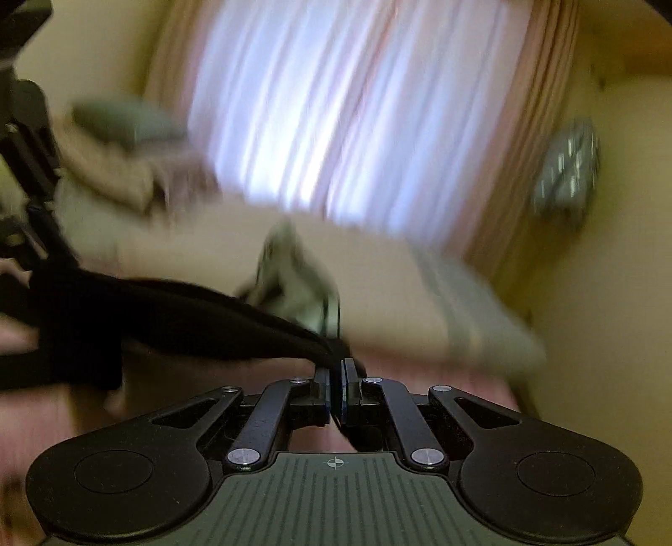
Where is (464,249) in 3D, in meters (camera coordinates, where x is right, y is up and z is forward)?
(0.954, 0.288, 2.015)

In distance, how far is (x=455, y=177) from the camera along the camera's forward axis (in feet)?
5.879

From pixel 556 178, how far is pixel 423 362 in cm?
177.0

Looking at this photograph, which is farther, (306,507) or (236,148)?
(236,148)

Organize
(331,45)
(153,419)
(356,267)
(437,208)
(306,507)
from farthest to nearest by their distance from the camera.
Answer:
(437,208), (331,45), (356,267), (153,419), (306,507)

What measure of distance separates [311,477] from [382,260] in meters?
1.074

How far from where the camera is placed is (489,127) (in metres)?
1.623

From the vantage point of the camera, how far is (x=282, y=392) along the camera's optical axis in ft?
0.281

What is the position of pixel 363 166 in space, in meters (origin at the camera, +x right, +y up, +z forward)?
(0.212, 0.760, 1.784)

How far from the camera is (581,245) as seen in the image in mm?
1483

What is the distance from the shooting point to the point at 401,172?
1.795 metres

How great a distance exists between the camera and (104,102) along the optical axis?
0.755 m

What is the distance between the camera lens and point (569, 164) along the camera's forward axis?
1464mm

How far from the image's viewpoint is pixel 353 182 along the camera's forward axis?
1834 millimetres

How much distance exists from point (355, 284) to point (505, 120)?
1.732 meters

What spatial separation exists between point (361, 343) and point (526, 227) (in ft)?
6.219

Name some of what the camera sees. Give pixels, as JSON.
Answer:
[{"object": "garment", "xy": [168, 311]}]

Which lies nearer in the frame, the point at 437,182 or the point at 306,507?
the point at 306,507
